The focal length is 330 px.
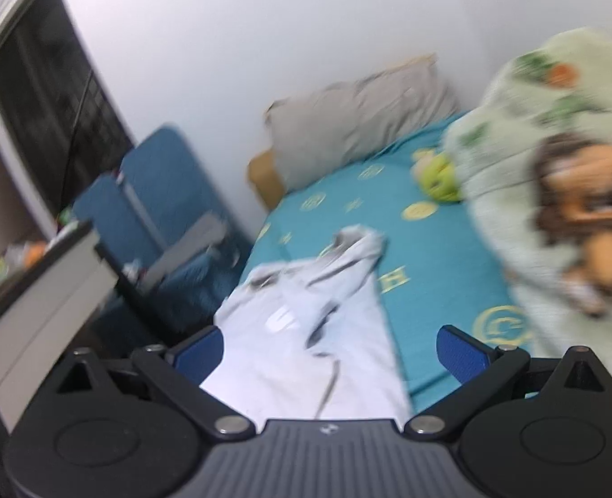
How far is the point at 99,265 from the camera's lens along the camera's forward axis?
789mm

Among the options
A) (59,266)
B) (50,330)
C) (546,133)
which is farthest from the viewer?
(59,266)

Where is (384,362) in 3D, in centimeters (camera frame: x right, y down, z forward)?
(9.0, 13.2, 36.6)

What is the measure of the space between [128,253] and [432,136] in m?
1.430

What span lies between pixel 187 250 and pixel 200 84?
26.83 inches

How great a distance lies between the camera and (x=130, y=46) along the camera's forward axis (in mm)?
1141

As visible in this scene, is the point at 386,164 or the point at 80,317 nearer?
the point at 80,317

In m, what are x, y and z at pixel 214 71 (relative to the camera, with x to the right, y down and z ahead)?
(-0.385, -0.718, 1.193)

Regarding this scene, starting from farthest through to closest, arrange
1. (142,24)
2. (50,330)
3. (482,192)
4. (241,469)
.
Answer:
1. (142,24)
2. (50,330)
3. (482,192)
4. (241,469)

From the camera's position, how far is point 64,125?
1.401 metres

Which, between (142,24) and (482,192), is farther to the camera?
(142,24)

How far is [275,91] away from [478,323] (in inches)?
45.95

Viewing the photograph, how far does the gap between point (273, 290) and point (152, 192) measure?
1.036 meters

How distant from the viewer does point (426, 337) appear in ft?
1.241

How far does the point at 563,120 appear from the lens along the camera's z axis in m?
0.222

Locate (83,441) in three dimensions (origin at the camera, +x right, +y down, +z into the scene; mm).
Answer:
(-42, 35, 44)

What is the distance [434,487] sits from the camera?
0.038 metres

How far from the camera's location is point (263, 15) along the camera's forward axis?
42.41 inches

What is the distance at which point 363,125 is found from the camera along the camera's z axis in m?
1.042

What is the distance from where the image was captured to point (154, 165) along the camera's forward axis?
134.6cm

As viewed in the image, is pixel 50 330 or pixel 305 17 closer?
pixel 50 330

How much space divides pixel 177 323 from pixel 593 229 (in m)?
1.292

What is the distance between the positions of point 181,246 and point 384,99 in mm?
955
